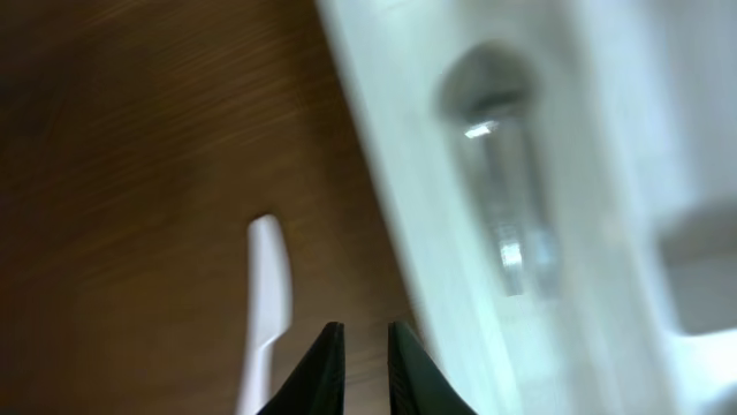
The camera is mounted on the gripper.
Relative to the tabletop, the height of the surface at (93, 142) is 0.0 centimeters.
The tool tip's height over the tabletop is 12.1 centimeters.
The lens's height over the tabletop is 21.0 centimeters.
